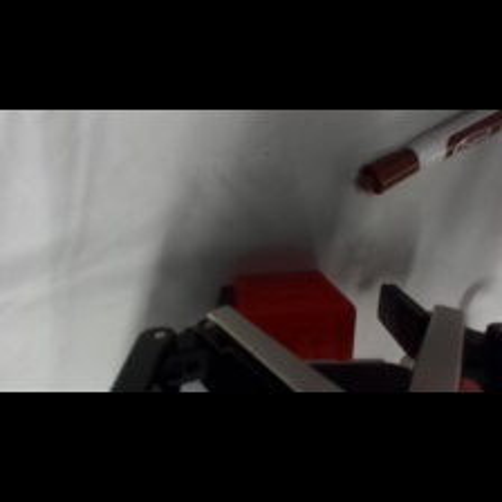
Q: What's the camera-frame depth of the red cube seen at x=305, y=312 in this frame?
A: ~12.4 cm
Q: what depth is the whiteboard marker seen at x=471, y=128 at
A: ~14.6 cm
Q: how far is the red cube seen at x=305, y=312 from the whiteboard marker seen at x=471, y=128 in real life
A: ~13.5 cm
